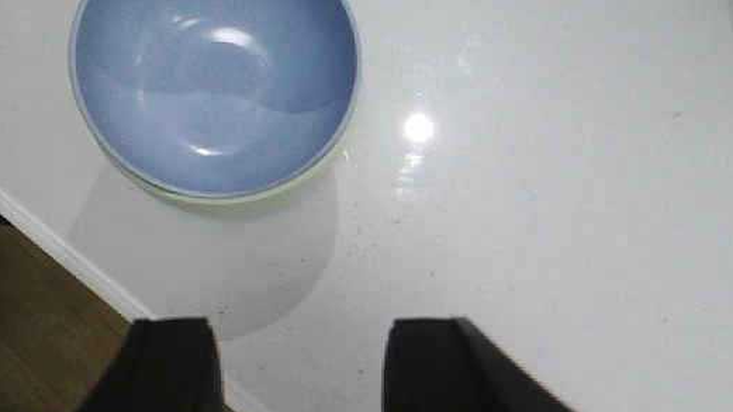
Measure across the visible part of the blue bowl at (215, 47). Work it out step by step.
True size ~ 13.4 cm
Edge pixels: (71, 61), (358, 61)
Size in pixels = 358 - 71 = 287 px
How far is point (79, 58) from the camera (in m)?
0.319
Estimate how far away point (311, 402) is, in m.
0.322
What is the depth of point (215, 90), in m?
0.379
